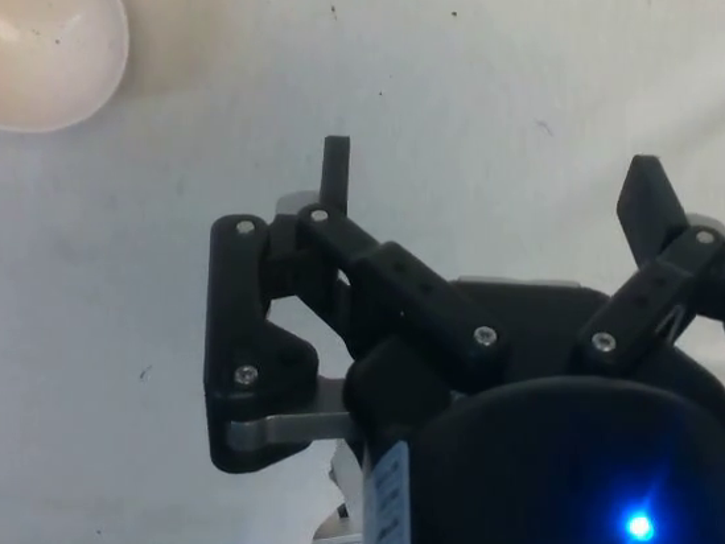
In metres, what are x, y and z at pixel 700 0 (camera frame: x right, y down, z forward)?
(0.189, -0.152, 0.449)

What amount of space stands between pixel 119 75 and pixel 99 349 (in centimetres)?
25.9

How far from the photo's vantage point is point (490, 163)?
511 mm

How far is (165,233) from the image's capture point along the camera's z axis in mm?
537

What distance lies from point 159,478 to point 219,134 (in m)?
0.343

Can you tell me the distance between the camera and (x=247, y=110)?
19.02 inches

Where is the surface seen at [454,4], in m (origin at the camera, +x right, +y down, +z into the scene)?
(0.051, -0.148, 0.447)

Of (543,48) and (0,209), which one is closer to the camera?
(543,48)

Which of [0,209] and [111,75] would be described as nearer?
[111,75]

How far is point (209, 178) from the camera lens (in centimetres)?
51.2

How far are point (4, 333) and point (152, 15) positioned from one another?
0.273 m

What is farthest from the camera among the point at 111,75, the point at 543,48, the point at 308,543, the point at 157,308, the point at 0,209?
the point at 308,543

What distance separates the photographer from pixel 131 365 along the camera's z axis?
61.2 cm

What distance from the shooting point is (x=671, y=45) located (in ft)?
1.528

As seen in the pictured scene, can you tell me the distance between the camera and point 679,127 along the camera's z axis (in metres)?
0.499

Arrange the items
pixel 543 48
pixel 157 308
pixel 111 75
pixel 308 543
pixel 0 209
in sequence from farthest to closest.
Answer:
pixel 308 543, pixel 157 308, pixel 0 209, pixel 543 48, pixel 111 75

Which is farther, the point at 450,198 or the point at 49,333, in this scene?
the point at 49,333

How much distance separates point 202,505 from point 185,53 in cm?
42.5

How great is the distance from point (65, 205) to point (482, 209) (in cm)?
27.0

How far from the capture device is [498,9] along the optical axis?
45.0cm

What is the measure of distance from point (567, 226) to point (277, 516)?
0.386 m

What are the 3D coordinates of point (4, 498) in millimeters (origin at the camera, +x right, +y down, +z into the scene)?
(-309, 196, 708)

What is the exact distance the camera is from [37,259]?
1.795 feet
